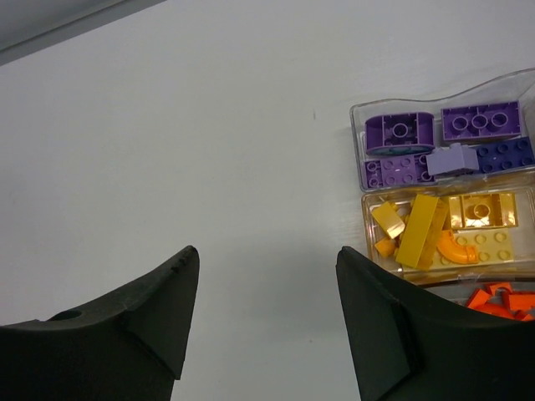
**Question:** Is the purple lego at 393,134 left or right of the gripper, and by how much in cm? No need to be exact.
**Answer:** Right: 12 cm

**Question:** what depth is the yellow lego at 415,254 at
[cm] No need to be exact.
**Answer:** 28 cm

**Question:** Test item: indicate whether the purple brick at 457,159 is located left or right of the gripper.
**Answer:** Right

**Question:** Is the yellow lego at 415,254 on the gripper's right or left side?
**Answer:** Right

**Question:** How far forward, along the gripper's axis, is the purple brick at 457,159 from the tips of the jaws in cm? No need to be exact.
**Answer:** 13 cm

